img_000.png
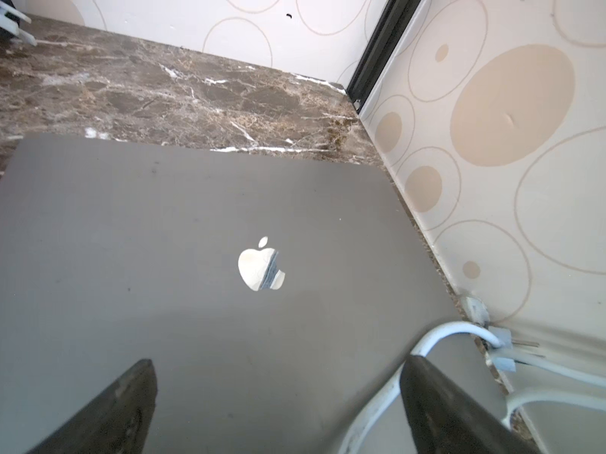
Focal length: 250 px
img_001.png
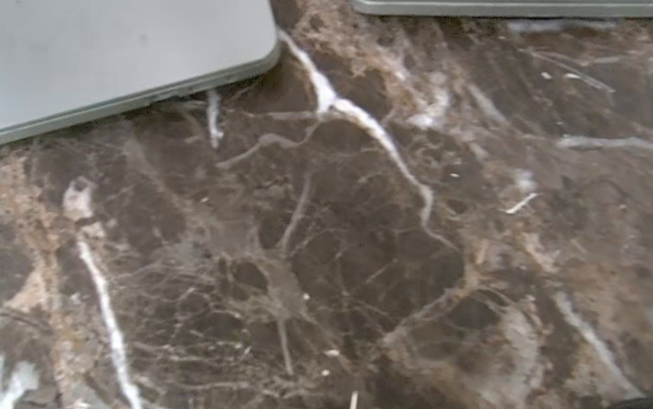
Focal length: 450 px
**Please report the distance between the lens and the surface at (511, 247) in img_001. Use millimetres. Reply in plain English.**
Around 156 mm.

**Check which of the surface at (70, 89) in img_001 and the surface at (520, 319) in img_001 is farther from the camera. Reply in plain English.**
The surface at (70, 89) in img_001, by depth.

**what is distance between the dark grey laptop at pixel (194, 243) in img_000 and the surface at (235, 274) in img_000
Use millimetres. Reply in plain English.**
~34 mm

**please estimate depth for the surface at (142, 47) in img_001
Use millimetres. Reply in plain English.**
Maybe 183 mm.

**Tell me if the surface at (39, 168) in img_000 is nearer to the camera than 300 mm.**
Yes.

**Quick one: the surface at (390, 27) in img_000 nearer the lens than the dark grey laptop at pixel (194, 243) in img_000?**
No.

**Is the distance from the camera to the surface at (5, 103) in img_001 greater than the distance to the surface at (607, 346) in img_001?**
Yes.

